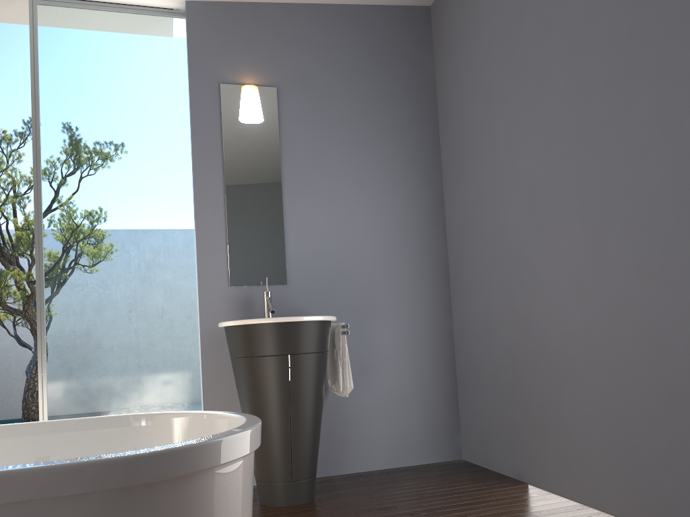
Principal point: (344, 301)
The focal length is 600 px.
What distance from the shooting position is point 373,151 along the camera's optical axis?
13.0 feet

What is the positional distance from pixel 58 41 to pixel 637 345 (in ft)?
11.8

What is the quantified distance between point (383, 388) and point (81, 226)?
6.88 feet

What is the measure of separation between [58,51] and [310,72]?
1527 mm

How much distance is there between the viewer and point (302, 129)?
3.85 m

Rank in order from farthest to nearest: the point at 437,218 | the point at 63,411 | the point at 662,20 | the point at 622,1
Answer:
1. the point at 437,218
2. the point at 63,411
3. the point at 622,1
4. the point at 662,20

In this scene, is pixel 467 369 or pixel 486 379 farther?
pixel 467 369

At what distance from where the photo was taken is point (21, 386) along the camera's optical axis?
860 centimetres

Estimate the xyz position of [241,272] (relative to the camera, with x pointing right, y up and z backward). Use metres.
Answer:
(-0.63, 0.18, -3.65)

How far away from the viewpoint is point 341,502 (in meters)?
3.10

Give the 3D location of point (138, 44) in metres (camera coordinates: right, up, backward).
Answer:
(-1.29, 1.61, -3.71)

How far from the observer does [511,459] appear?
11.2 feet

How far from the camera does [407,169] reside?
404 centimetres

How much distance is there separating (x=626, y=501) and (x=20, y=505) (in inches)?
93.1

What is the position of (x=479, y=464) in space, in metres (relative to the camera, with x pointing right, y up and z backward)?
(0.85, -1.03, -3.77)

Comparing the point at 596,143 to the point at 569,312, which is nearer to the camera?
the point at 596,143

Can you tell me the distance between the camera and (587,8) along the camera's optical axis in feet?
8.77

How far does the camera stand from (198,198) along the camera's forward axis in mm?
3626

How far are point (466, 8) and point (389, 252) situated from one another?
1.59 m

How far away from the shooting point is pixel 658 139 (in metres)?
2.32

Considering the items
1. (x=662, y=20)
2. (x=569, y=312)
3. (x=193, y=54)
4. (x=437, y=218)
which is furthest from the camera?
(x=437, y=218)

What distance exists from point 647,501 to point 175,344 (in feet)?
8.61

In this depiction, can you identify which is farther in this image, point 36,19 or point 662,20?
point 36,19
